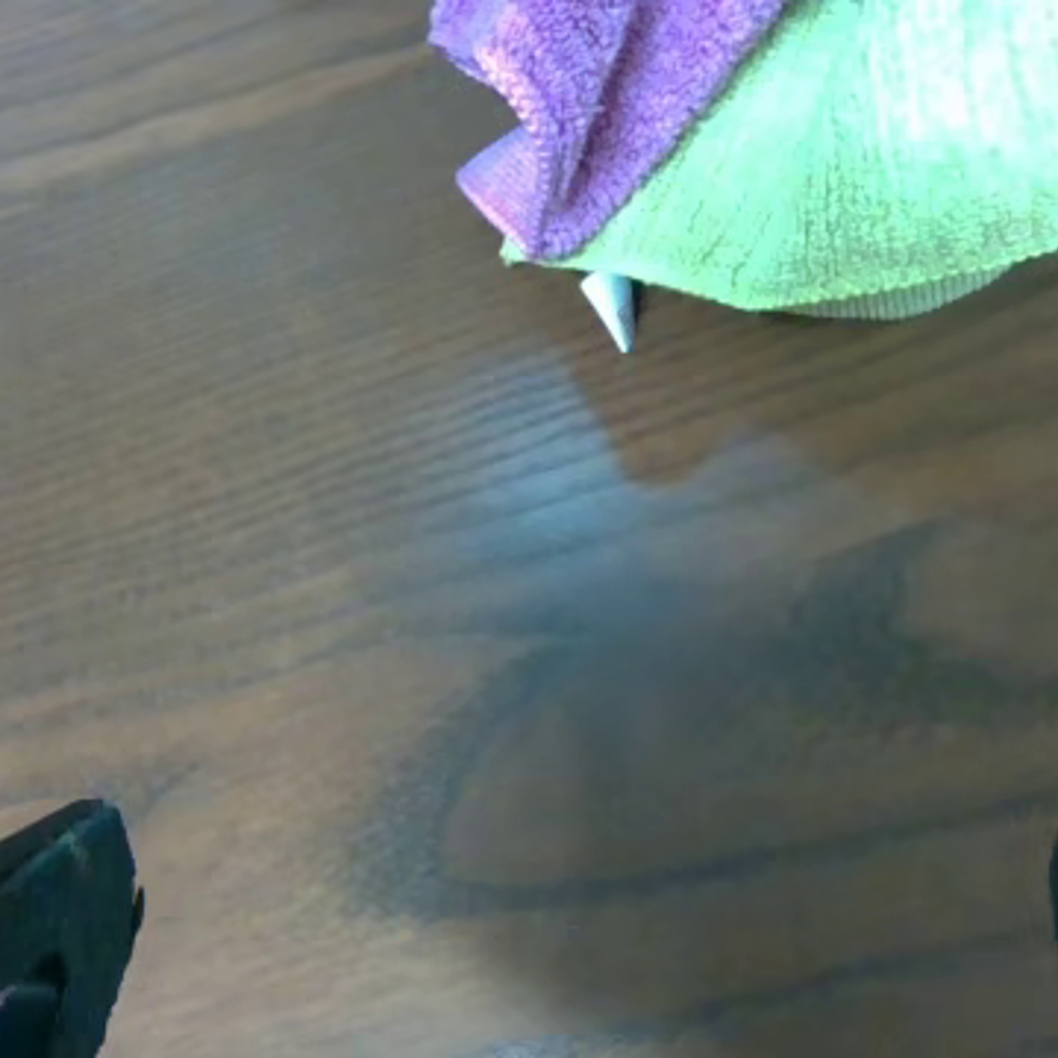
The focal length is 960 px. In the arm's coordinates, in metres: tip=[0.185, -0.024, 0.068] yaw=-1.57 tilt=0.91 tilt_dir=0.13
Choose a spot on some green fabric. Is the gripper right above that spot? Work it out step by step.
Green fabric: pixel (936, 133)
Where the gripper would land: (656, 936)
Offset right in the picture ≈ 0.057 m
Offset up in the picture ≈ 0.122 m
Picture right, in the arm's axes = (cos(yaw), sin(yaw)) = (cos(-1.57), sin(-1.57)) = (0.001, -1.000)
Picture up, in the arm's axes = (-sin(yaw), cos(yaw)) = (1.000, 0.001)
Move = offset right × picture right + offset up × picture up = 0.057 × (0.001, -1.000) + 0.122 × (1.000, 0.001) = (0.122, -0.057) m
Target = tip + move = (0.185, -0.024) + (0.122, -0.057) = (0.307, -0.081) m
Length of the move = √(0.122² + (-0.057)²) = 0.135 m
Lined up (within 0.02 m)? 0.135 ≥ 0.02, so no
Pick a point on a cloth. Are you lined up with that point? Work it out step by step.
Cloth: pixel (565, 69)
Where the gripper would land: (656, 936)
Offset right in the picture ≈ -0.006 m
Offset up in the picture ≈ 0.139 m
Picture right, in the arm's axes = (cos(yaw), sin(yaw)) = (cos(-1.57), sin(-1.57)) = (0.001, -1.000)
Picture up, in the arm's axes = (-sin(yaw), cos(yaw)) = (1.000, 0.001)
Move = offset right × picture right + offset up × picture up = -0.006 × (0.001, -1.000) + 0.139 × (1.000, 0.001) = (0.139, 0.006) m
Target = tip + move = (0.185, -0.024) + (0.139, 0.006) = (0.324, -0.018) m
Length of the move = √(0.139² + 0.006²) = 0.139 m
Lined up (within 0.02 m)? 0.139 ≥ 0.02, so no
